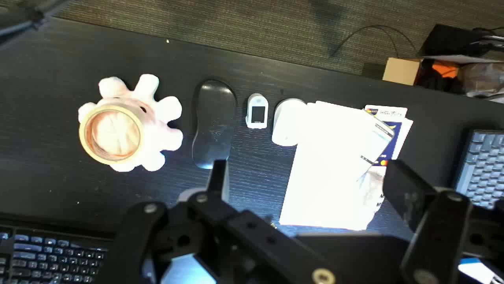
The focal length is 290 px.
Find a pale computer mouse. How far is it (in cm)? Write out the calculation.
Pixel: (291, 107)
Endpoints: (281, 145), (293, 98)
Apparent span = √((293 − 281)² + (145 − 98)²) = 49 px
Actual span ≈ 9.8 cm
Distance = focal length × actual span / apparent span = 290 × 9.8 / 49 = 58.0 cm
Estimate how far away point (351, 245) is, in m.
0.09
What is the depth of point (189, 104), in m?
0.54
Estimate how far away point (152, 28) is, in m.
1.14
